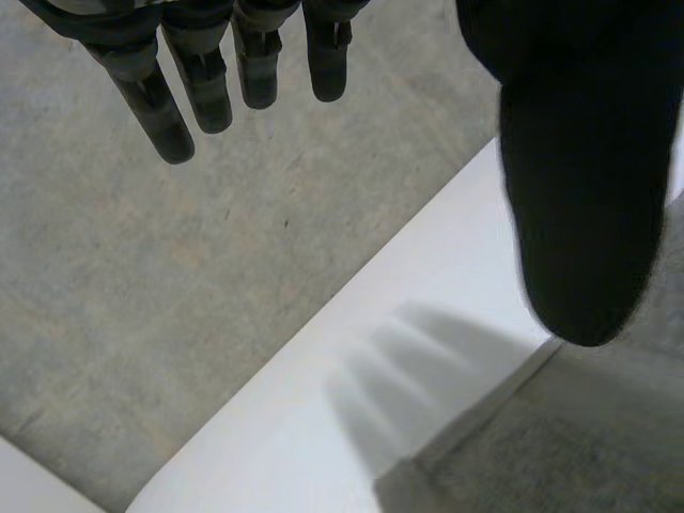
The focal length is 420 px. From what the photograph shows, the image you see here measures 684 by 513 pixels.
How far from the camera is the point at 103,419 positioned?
45.4cm

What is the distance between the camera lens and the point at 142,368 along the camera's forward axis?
0.458 metres

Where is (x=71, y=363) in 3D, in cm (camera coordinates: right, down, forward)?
(-28.8, 11.0, 44.1)

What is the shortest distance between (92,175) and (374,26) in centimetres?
35.2

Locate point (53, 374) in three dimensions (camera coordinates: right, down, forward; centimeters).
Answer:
(-30.5, 12.1, 43.8)

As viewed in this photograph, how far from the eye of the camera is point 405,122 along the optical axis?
0.502m

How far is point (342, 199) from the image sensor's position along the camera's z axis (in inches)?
19.40

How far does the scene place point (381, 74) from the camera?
490mm

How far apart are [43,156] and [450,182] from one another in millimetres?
444

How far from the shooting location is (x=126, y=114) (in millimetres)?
432

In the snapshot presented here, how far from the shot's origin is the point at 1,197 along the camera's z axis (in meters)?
0.413

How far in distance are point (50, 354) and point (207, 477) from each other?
21.9 centimetres

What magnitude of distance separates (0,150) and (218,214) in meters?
0.215

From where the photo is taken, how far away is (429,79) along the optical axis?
19.85 inches

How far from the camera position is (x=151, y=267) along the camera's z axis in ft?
1.480

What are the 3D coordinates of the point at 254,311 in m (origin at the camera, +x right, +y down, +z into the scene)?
(-0.101, 0.059, 0.481)

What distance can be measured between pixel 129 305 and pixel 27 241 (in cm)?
11.7

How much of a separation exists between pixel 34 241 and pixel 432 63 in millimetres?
481
